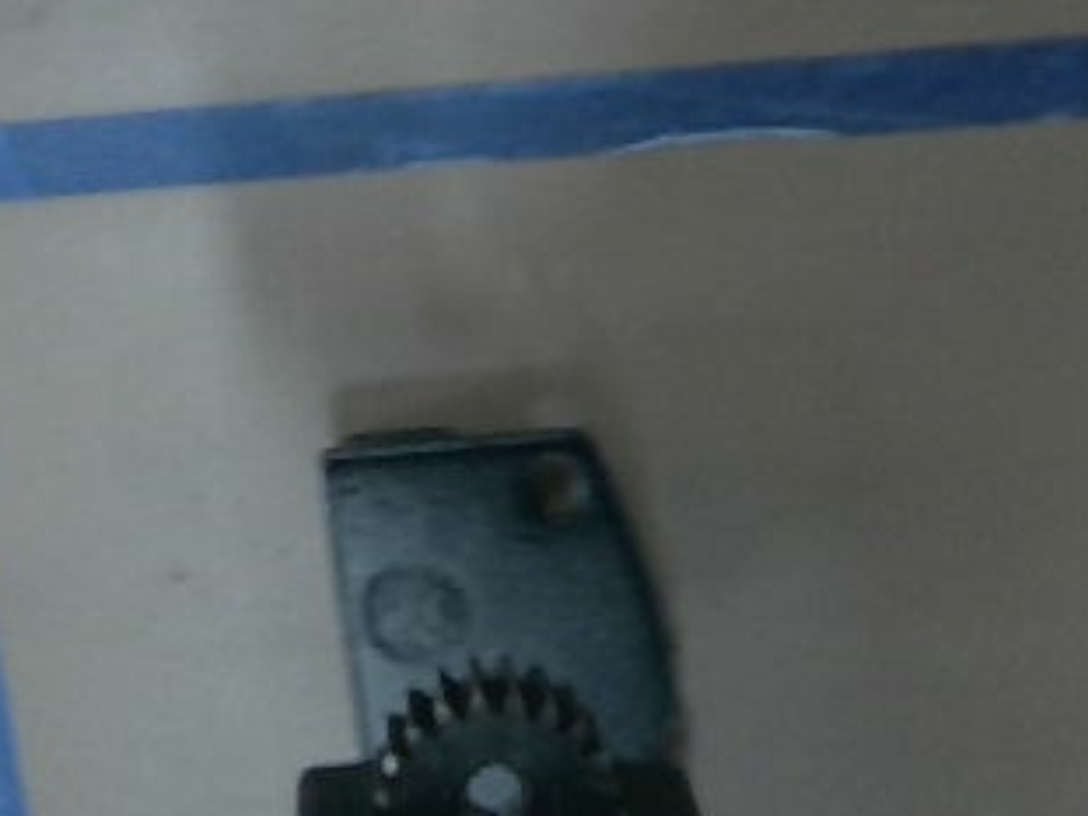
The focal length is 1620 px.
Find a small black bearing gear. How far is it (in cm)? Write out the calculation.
Pixel: (498, 789)
Opposite edges: (379, 793), (613, 793)
Size in pixels = 613 − 379 = 234 px
Real size ≈ 2.2 cm
Depth = focal length × real size ÷ size in pixels = 1620 × 2.2 ÷ 234 = 15.2 cm
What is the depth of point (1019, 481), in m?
0.207
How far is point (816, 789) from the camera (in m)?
0.220
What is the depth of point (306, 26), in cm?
19.7
